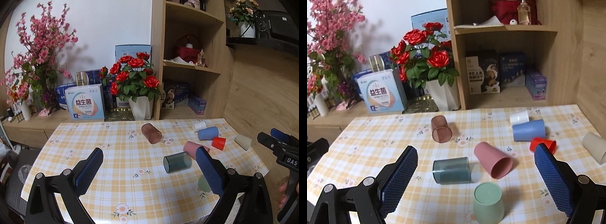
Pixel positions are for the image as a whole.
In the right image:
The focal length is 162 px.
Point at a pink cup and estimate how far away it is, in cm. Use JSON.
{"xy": [493, 160], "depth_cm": 38.2}
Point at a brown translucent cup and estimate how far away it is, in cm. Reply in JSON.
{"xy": [441, 132], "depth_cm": 53.3}
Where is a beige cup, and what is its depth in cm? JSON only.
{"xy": [597, 147], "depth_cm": 36.5}
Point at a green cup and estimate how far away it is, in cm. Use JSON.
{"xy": [488, 203], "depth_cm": 24.7}
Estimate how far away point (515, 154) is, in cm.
47.2
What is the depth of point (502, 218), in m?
0.297
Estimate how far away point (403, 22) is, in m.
0.869
